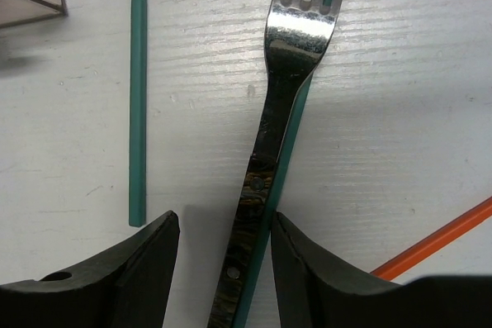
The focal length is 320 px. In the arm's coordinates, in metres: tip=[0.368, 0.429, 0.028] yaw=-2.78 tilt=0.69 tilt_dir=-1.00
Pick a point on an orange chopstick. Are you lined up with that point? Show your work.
Orange chopstick: pixel (442, 237)
Where the gripper would land if lowered straight down: (227, 214)
Gap right in the picture ≈ 0.098 m
Gap up in the picture ≈ -0.005 m
Picture right, in the arm's axes = (cos(yaw), sin(yaw)) = (cos(-2.78), sin(-2.78)) = (-0.935, -0.354)
Picture up, in the arm's axes = (-sin(yaw), cos(yaw)) = (0.354, -0.935)
Move = gap right × picture right + gap up × picture up = 0.098 × (-0.935, -0.354) + (-0.005) × (0.354, -0.935) = (-0.093, -0.030) m
New position = tip + move = (0.368, 0.429) + (-0.093, -0.030) = (0.275, 0.399) m
Distance to move = √((-0.093)² + (-0.030)²) = 0.098 m
Lined up (within 0.02 m)? 0.098 ≥ 0.02, so no
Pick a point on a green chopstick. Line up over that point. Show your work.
Green chopstick: pixel (135, 211)
Where the gripper would land if lowered straight down: (227, 214)
Gap right in the picture ≈ -0.046 m
Gap up in the picture ≈ 0.000 m
Picture right, in the arm's axes = (cos(yaw), sin(yaw)) = (cos(-2.78), sin(-2.78)) = (-0.935, -0.354)
Picture up, in the arm's axes = (-sin(yaw), cos(yaw)) = (0.354, -0.935)
Move = gap right × picture right + gap up × picture up = -0.046 × (-0.935, -0.354) + 0.000 × (0.354, -0.935) = (0.043, 0.016) m
New position = tip + move = (0.368, 0.429) + (0.043, 0.016) = (0.411, 0.445) m
Distance to move = √(0.043² + 0.016²) = 0.046 m
Already lined up (within 0.02 m)? 0.046 ≥ 0.02, so no
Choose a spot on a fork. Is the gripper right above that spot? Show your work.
Fork: pixel (300, 26)
Where the gripper would land if lowered straight down: (227, 214)
Gap right in the picture ≈ 0.030 m
Gap up in the picture ≈ 0.082 m
Picture right, in the arm's axes = (cos(yaw), sin(yaw)) = (cos(-2.78), sin(-2.78)) = (-0.935, -0.354)
Picture up, in the arm's axes = (-sin(yaw), cos(yaw)) = (0.354, -0.935)
Move = gap right × picture right + gap up × picture up = 0.030 × (-0.935, -0.354) + 0.082 × (0.354, -0.935) = (0.001, -0.087) m
New position = tip + move = (0.368, 0.429) + (0.001, -0.087) = (0.369, 0.342) m
Distance to move = √(0.001² + (-0.087)²) = 0.087 m
Lined up (within 0.02 m)? 0.087 ≥ 0.02, so no
